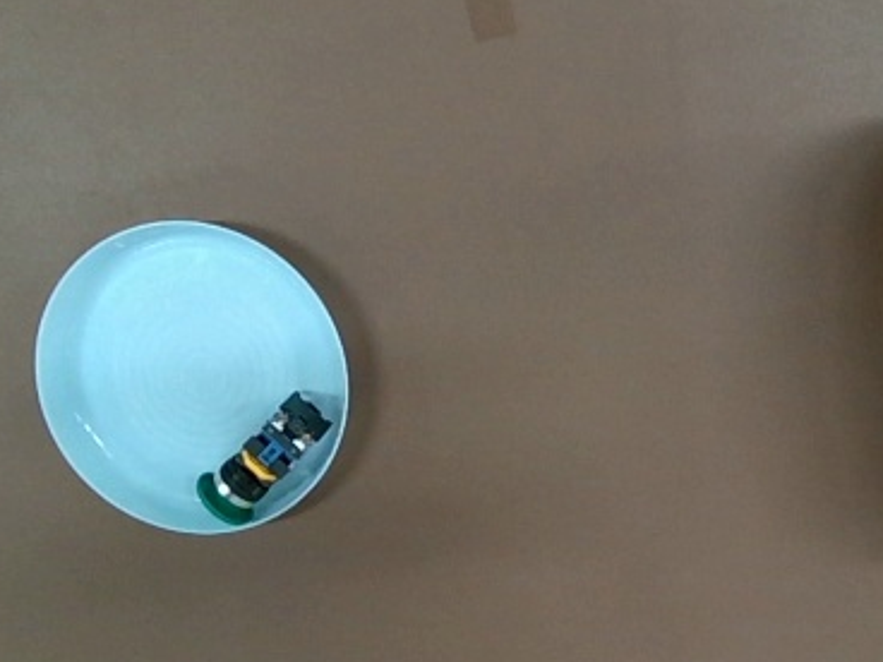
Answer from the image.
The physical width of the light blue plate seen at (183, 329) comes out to 183 mm.
